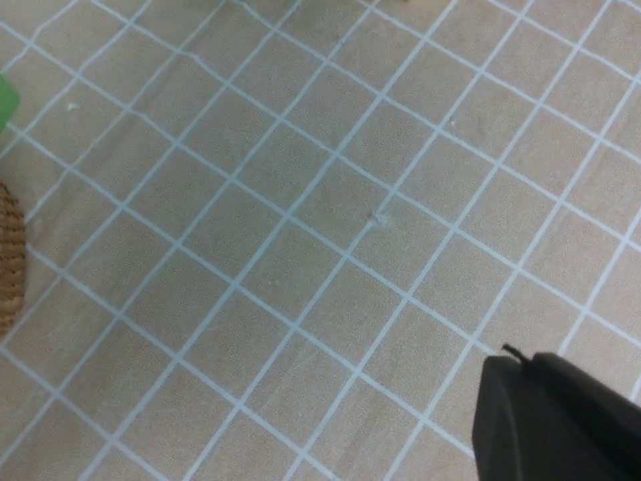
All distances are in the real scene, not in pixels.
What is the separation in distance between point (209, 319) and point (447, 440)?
5.26 inches

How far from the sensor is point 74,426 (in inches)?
11.54

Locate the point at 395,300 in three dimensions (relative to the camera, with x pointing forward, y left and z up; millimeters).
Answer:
(321, -40, -32)

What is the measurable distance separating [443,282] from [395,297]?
0.027 meters

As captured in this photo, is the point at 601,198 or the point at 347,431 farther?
the point at 601,198

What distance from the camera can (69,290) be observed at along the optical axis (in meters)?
0.316

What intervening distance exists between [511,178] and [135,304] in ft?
0.720

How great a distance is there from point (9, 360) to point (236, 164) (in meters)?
0.160

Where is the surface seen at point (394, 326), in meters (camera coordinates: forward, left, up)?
(0.317, -0.038, -0.045)

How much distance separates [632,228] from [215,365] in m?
0.238

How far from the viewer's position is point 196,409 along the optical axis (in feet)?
0.979

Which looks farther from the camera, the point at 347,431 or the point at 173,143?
the point at 173,143

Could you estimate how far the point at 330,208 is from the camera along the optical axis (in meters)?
0.338

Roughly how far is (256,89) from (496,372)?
28.6 cm

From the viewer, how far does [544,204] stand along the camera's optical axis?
1.128 ft

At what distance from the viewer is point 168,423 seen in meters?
0.295

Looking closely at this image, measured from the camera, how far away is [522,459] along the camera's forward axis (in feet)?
0.287

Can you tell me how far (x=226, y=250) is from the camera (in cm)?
32.7

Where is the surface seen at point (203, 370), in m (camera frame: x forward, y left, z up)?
(0.305, 0.060, -0.067)

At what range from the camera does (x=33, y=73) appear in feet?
1.182
